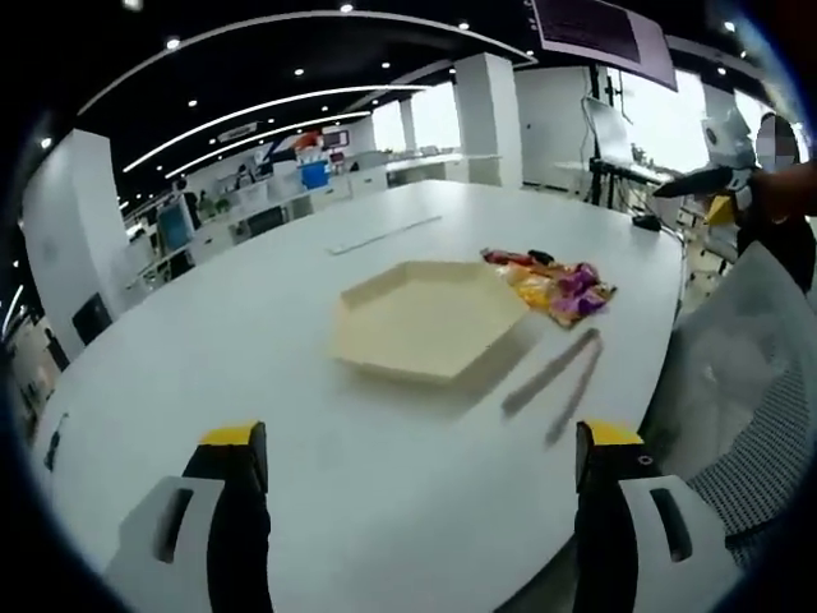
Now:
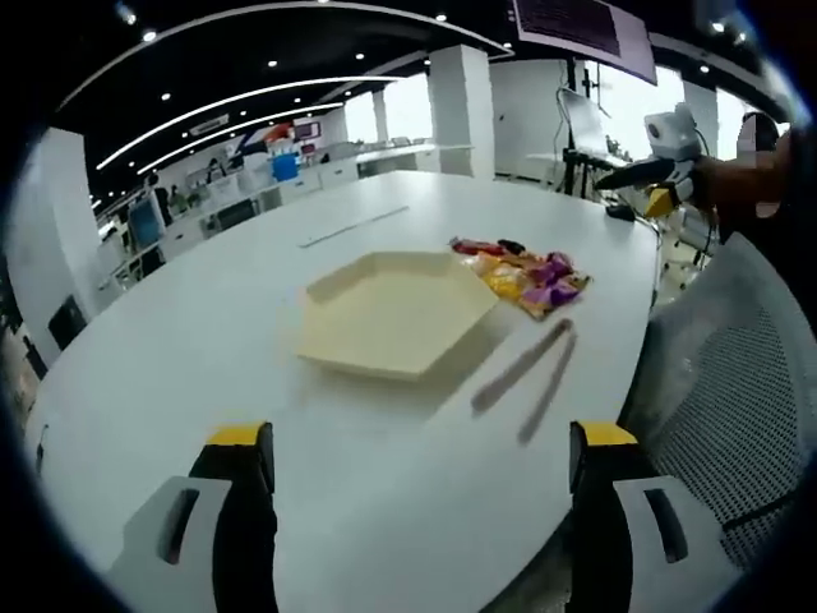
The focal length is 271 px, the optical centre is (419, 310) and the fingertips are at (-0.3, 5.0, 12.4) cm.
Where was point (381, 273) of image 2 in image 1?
[413, 282]
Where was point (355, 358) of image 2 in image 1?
[389, 361]
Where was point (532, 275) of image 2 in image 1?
[561, 285]
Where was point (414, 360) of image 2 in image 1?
[446, 364]
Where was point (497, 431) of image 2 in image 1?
[523, 436]
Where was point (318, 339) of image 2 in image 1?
[352, 343]
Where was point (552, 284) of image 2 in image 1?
[580, 294]
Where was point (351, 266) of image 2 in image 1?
[384, 274]
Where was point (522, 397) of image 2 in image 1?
[548, 403]
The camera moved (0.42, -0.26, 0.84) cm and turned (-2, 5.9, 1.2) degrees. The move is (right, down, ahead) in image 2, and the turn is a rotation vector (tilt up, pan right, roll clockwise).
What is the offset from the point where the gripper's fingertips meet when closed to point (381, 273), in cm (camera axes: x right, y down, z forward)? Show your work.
Match in image 1: (413, 282)
Lens distortion: small
Without the rotation = (413, 282) rotated by (2, -5.9, -1.2) degrees = (384, 273)
Parallax in x = 384 - 381 = 3 px, too small to triangulate
Depth: about 36.8 cm
Right of the camera = (x - centre x) * depth / focal length = (381 - 419) * 36.8 / 271 = -5.2 cm
Down from the camera = (y - centre y) * depth / focal length = (273 - 310) * 36.8 / 271 = -5.0 cm
Offset = (right, down, depth) - fingertips = (-5.2, -5.0, 36.8) - (-0.3, 5.0, 12.4) = (-4.9, -10.0, 24.4) cm
Is that point where the fingertips would close? no
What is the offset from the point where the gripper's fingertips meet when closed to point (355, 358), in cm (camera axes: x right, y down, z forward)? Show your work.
Match in image 1: (389, 361)
Lens distortion: small
Without the rotation = (389, 361) rotated by (2, -5.9, -1.2) degrees = (362, 353)
Parallax in x = 362 - 355 = 7 px, too small to triangulate
Depth: about 24.8 cm
Right of the camera: about -6.0 cm
Down from the camera: about 4.5 cm
Offset = (right, down, depth) - fingertips = (-6.0, 4.5, 24.8) - (-0.3, 5.0, 12.4) = (-5.7, -0.5, 12.4) cm
Is that point where the fingertips would close? no
